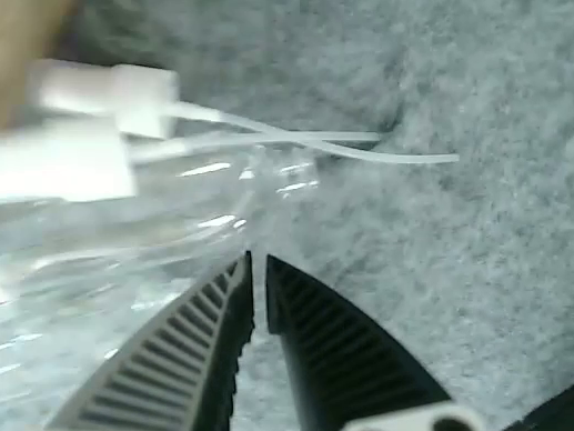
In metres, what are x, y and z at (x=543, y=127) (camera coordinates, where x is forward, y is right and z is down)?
(0.171, 0.089, -0.031)

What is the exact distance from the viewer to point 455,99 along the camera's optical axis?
0.167 metres

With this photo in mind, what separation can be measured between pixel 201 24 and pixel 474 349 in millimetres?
178

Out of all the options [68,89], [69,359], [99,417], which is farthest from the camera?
[69,359]

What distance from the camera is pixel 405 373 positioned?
89 millimetres

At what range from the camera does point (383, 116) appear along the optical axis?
17.1cm

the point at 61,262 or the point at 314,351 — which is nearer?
the point at 314,351

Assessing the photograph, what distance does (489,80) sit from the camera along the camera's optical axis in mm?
163

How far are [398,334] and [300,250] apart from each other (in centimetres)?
6.3

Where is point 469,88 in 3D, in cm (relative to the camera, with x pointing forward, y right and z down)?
(16.4, 6.0, -4.2)

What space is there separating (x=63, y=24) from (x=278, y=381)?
0.174 metres

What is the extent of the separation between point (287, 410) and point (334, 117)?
154mm

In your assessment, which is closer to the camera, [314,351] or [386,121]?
[314,351]

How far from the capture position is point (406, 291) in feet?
0.691

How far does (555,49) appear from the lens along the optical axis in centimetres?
15.6

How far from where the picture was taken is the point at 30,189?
14.4 centimetres

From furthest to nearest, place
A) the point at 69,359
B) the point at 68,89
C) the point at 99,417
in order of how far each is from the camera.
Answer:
the point at 69,359, the point at 68,89, the point at 99,417

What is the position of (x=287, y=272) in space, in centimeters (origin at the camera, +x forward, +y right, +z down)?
(12.6, 0.0, 1.4)

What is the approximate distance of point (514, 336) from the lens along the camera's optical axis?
221 mm

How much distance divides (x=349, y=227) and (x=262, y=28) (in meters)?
0.080

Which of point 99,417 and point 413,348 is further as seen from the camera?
point 413,348

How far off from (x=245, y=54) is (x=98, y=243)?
0.306ft

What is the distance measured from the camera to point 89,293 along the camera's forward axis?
0.209 m
